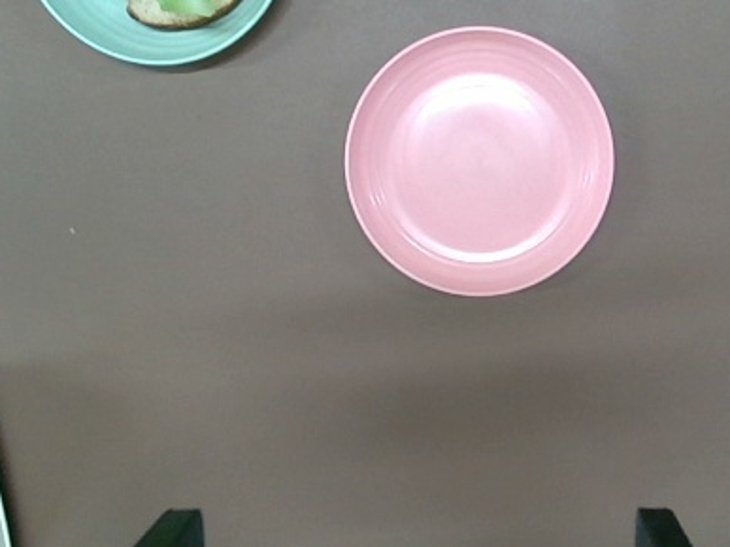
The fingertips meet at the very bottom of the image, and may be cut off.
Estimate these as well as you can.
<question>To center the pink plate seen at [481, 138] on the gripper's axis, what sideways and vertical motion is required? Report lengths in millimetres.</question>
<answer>Right 20 mm, then up 112 mm</answer>
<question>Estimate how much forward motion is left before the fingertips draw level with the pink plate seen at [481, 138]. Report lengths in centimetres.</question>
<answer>Around 40.4 cm</answer>
